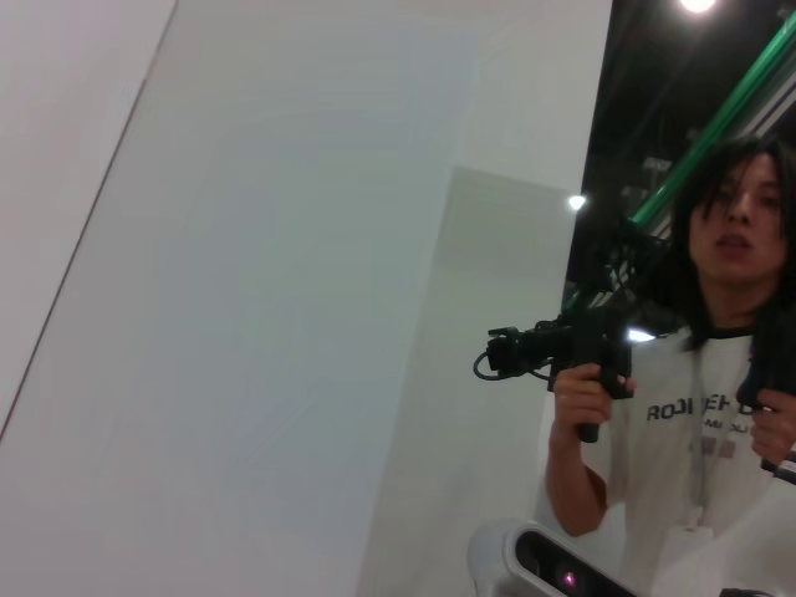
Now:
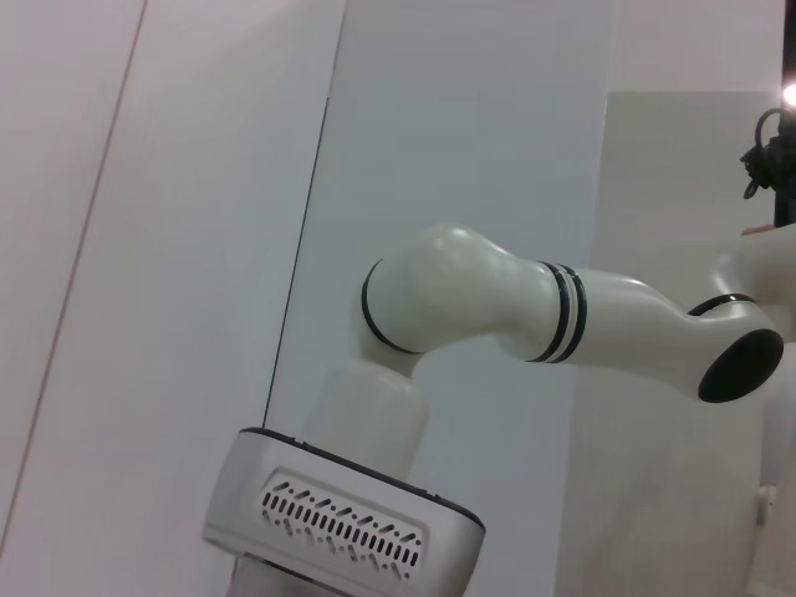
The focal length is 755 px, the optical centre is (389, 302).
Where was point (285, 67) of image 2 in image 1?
[100, 26]
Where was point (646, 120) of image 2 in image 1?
[459, 193]
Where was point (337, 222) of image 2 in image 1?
[133, 229]
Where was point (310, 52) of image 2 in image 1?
[134, 20]
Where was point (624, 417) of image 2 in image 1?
[404, 491]
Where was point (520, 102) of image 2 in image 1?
[369, 139]
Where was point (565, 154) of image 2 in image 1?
[409, 205]
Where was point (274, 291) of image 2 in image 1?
[32, 301]
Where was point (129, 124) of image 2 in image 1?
out of view
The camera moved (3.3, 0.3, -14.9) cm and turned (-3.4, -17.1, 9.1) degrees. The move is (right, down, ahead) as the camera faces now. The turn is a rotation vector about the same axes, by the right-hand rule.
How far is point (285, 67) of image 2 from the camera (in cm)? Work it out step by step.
Same point in image 1: (100, 26)
Lens distortion: small
Corrected for the turn = (100, 26) rotated by (3.4, 17.1, -9.1) degrees = (294, 26)
Shift in y = 26 - 67 = -41 px
Pixels from centre = 26 - 302 = -276 px
Depth = (focal length × move down - pixels from centre × move ahead) / shift = (755 × 0.3 - (-276) × (-14.9)) / (-41) = (226.5 - 4112.4) / (-41) = -3885.9 / (-41) = 94.8 cm
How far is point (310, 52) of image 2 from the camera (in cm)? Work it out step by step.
Same point in image 1: (134, 20)
Lens distortion: small
Corrected for the turn = (134, 20) rotated by (3.4, 17.1, -9.1) degrees = (322, 12)
Shift in y = 12 - 52 = -40 px
Pixels from centre = 12 - 302 = -290 px
Depth = (focal length × move down - pixels from centre × move ahead) / shift = (755 × 0.3 - (-290) × (-14.9)) / (-40) = (226.5 - 4321) / (-40) = -4094.5 / (-40) = 102.4 cm
